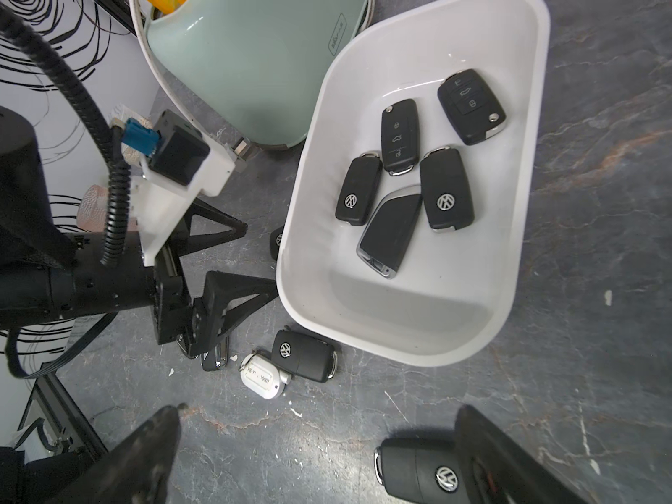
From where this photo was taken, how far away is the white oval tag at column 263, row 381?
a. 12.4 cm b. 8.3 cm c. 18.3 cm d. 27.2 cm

d

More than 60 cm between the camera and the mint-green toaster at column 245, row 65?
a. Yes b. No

b

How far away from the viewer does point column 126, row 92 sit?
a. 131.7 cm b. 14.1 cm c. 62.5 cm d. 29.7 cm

c

